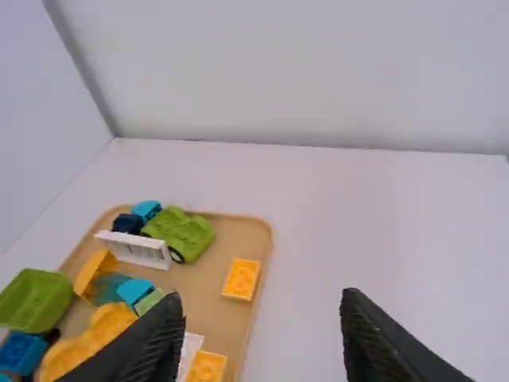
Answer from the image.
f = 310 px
### Going straight to the paler yellow block @ (244, 270) from the blue block @ (21, 352), does the wrist move toward the image's right or left side?
Right

### To line the blue block @ (21, 352) up vertically with the paler yellow block @ (244, 270) in the picture, must the blue block @ (21, 352) slide to the left?
No

### If you pan a magnifier downward starting at the photo's top edge, which of the blue block @ (21, 352) or the paler yellow block @ (244, 270) does it pass over first?
The paler yellow block

### If the robot must leave behind whichever item appears nearer the bottom of the photo, which of the paler yellow block @ (244, 270) or the blue block @ (21, 352) does it take?
The paler yellow block

